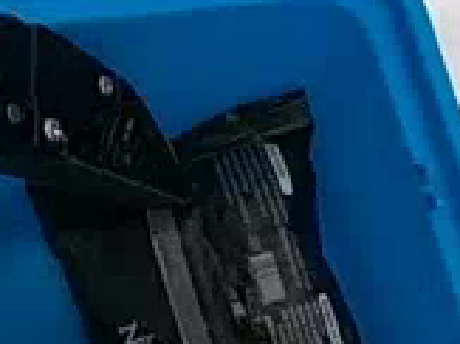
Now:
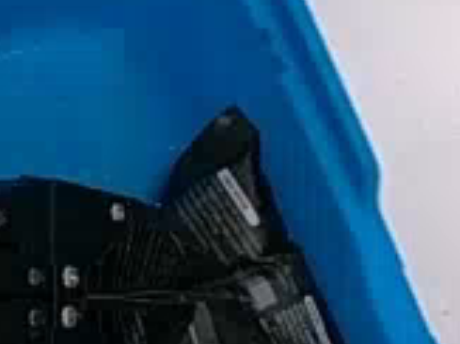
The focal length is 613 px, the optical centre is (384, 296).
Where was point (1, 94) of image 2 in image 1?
hidden
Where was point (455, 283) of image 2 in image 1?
out of view
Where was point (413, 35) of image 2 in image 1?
out of view
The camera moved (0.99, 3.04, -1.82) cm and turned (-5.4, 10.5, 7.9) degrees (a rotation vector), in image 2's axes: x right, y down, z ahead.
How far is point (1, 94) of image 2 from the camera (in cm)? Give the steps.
In image 1: hidden, so can't triangulate
Depth ≈ 19.9 cm
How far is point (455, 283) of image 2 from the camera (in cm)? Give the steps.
In image 1: out of view, so can't triangulate
Depth ≈ 29.3 cm
